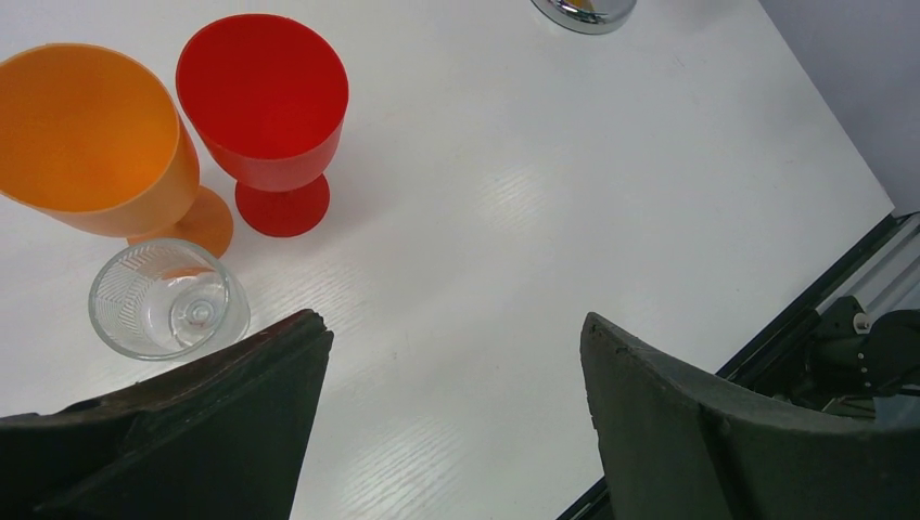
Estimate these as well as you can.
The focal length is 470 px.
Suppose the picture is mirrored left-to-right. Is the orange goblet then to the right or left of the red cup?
right

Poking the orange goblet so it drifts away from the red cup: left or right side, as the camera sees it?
right

